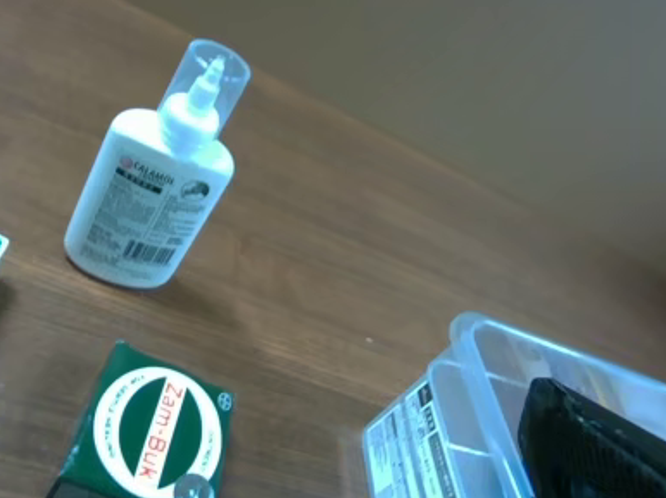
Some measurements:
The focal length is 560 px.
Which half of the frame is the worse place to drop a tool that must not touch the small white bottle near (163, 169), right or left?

left

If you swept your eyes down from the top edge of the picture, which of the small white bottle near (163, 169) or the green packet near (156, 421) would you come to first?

the small white bottle

